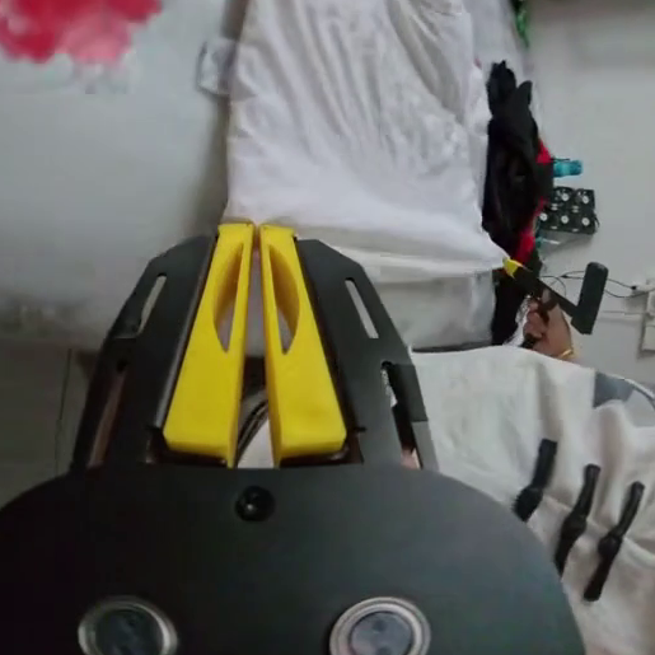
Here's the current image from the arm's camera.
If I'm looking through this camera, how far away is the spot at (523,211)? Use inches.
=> 37.6 in
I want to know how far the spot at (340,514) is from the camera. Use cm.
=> 5.6 cm
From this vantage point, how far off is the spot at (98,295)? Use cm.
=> 19.8 cm
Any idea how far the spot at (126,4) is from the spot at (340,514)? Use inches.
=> 11.4 in
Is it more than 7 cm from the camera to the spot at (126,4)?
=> Yep
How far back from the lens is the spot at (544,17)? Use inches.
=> 64.9 in
